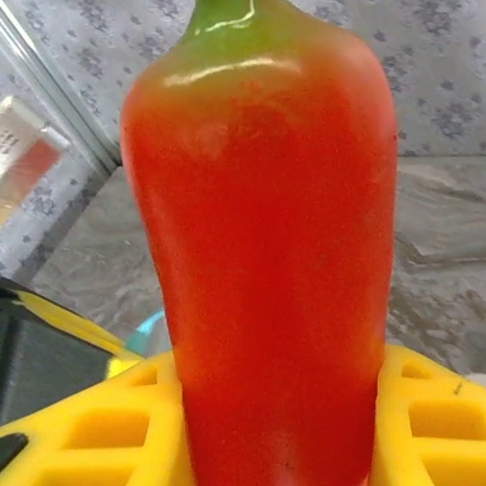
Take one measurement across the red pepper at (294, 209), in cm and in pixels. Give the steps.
Physical span ≈ 3.6 cm
Endpoints: (141, 209), (393, 209)
Span in pixels = 393 - 141 = 252 px
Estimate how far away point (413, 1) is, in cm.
45.6
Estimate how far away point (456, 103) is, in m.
0.52
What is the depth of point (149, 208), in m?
0.07
